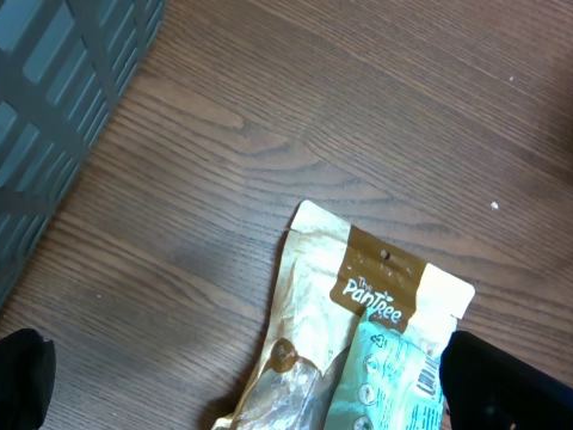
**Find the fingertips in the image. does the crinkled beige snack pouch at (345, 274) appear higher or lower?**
Higher

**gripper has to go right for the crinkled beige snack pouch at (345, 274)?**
Yep

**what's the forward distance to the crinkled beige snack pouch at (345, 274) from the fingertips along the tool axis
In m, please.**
~0.163 m

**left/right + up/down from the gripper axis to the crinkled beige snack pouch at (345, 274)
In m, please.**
Right by 0.080 m, then down by 0.089 m

